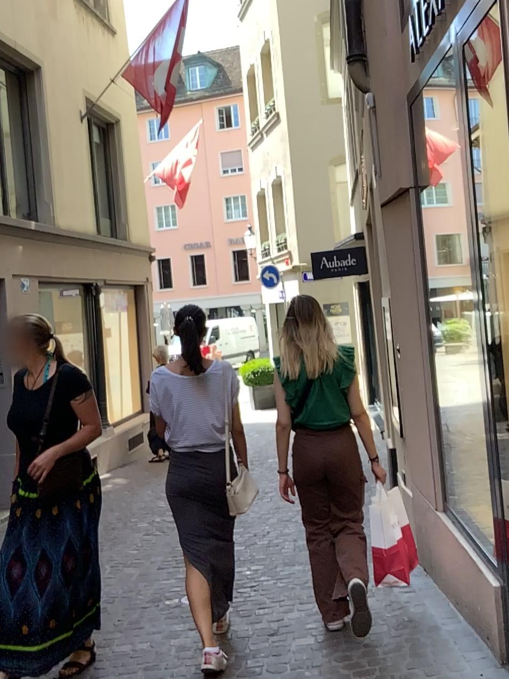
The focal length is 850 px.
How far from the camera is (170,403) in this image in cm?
402

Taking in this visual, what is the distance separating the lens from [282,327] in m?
4.16

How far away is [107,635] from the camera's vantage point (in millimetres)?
4514

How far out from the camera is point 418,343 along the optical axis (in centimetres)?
457

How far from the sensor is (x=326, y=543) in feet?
13.9

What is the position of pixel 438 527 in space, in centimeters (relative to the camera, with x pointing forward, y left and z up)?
(450, -96, -98)

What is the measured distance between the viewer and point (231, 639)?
412cm

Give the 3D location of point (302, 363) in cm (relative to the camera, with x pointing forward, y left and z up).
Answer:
(407, -23, -11)

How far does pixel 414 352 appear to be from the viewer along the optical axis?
181 inches

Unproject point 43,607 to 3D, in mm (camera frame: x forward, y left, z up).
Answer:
(3914, 938, -1189)

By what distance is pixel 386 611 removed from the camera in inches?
165

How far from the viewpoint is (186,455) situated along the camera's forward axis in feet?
13.1

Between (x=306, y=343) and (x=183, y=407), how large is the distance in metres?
0.65
